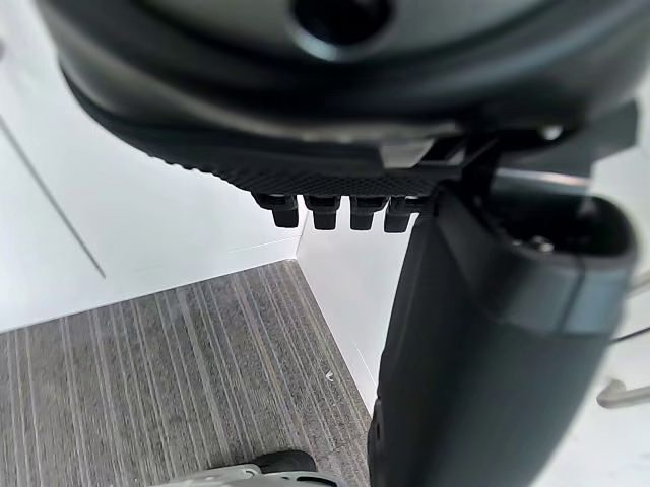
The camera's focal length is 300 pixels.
Seen from the camera, the point at (363, 424) lies at a depth of 0.639 m.
The distance from the camera to the point at (127, 343) is 0.591 m.
The range from the camera to the point at (307, 114) is 0.050 m.
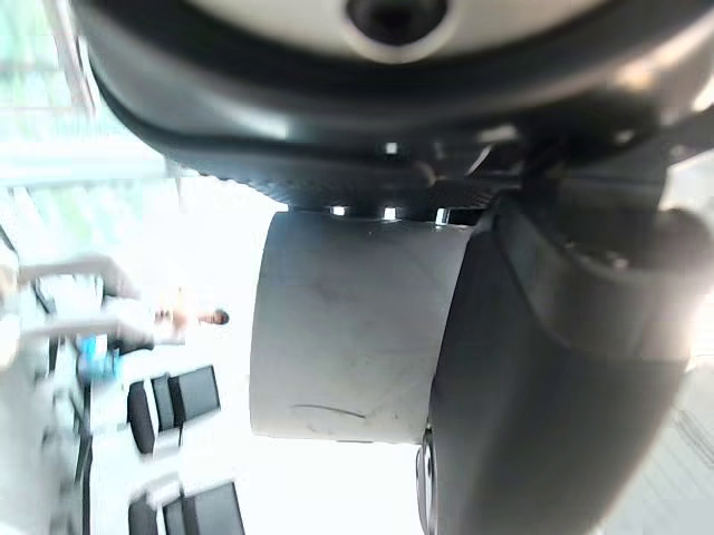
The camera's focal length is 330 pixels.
Seen from the camera, the point at (551, 506) lies at a depth of 0.055 m.
The distance from the camera to the point at (386, 333) is 0.074 m.
The range from the camera to the point at (287, 401) is 0.077 m.
